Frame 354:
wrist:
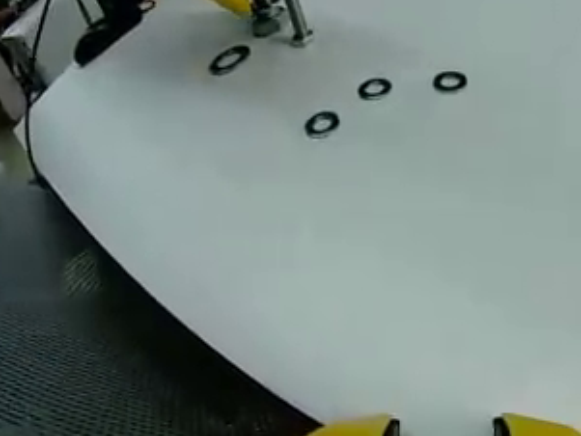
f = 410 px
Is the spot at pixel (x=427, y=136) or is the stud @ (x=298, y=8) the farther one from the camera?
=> The stud @ (x=298, y=8).
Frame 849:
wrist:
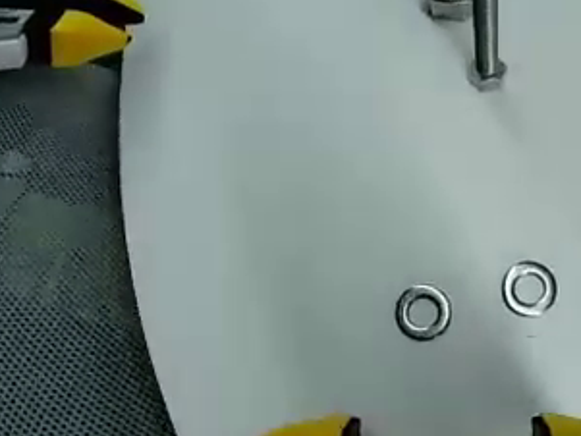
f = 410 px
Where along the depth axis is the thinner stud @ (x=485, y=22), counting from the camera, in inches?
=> 4.9 in.
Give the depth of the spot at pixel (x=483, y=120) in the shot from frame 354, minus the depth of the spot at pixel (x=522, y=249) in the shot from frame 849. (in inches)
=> 2.4 in.
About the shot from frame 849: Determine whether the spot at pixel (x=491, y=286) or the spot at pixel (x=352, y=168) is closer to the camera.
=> The spot at pixel (x=491, y=286).
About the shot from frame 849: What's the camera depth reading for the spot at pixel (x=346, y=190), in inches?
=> 6.5 in.
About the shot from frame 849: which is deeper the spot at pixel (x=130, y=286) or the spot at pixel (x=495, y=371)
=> The spot at pixel (x=130, y=286).
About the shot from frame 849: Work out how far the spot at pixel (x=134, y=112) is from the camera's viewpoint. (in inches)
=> 10.1 in.
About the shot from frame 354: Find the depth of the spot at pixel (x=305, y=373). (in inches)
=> 5.8 in.
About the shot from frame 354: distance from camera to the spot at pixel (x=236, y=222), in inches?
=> 8.0 in.
